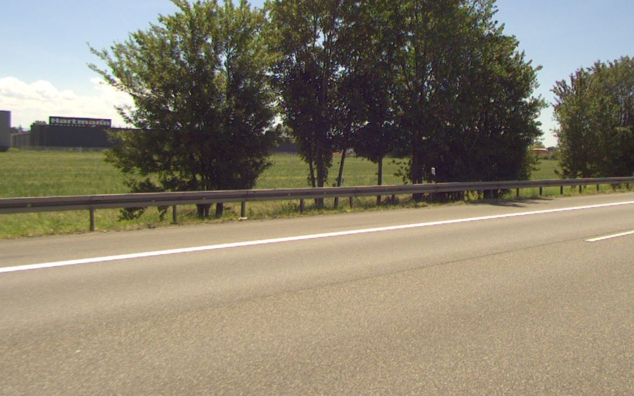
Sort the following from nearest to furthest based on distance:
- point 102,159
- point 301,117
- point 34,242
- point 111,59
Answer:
1. point 34,242
2. point 102,159
3. point 111,59
4. point 301,117

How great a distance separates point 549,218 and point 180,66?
11666 millimetres

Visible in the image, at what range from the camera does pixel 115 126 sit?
17802mm

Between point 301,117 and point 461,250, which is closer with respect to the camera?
point 461,250

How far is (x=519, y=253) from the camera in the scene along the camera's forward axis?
893 centimetres

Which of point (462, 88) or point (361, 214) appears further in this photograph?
point (462, 88)

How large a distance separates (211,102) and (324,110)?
614 cm

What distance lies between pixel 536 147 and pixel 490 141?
4.19 m

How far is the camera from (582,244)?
9.93 meters

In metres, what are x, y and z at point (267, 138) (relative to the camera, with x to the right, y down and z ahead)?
(-1.75, -2.03, 19.29)

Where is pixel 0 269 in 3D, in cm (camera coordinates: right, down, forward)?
(-455, 97, 815)

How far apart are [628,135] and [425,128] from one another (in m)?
24.5

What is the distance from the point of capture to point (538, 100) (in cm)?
3053

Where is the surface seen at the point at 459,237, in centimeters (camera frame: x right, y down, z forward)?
(277, 74, 1082)

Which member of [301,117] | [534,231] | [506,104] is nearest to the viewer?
[534,231]

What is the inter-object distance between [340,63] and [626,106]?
28157mm

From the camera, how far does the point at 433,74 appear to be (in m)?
25.1

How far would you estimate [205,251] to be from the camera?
9.28 meters

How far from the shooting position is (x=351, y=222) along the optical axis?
13.5 m

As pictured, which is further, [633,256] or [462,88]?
[462,88]

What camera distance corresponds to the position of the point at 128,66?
1732cm

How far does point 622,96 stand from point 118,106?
121 feet

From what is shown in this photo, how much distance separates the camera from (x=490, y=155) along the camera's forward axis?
29668 millimetres
